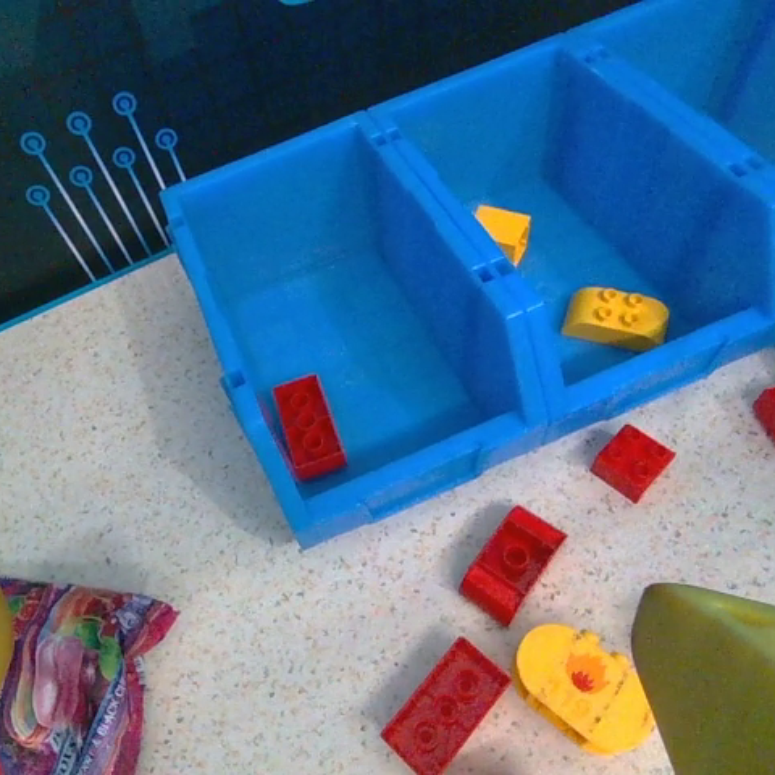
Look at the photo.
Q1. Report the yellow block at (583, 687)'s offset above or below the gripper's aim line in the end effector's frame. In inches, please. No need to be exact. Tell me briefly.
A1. Go 7 inches down.

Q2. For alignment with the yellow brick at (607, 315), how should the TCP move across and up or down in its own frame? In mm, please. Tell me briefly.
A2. Go 189 millimeters right and 72 millimeters down.

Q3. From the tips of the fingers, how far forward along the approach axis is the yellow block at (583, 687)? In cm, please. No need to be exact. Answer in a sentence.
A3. The gripper's remaining advance to be level with the yellow block at (583, 687) is 13 centimeters.

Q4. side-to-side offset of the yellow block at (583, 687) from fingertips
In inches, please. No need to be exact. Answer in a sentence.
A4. I need to move sideways to line up with the yellow block at (583, 687), and the move is 5 inches right.

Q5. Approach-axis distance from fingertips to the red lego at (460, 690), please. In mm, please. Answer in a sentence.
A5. The forward distance from the fingertips along the tool axis to the red lego at (460, 690) is 143 millimeters.

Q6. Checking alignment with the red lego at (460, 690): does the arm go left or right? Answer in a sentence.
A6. The red lego at (460, 690) is positioned to the gripper's right.

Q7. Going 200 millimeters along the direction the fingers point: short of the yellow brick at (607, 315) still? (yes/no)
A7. Yes.

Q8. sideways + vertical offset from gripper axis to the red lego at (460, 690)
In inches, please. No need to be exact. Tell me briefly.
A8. Go 3 inches right and 8 inches down.

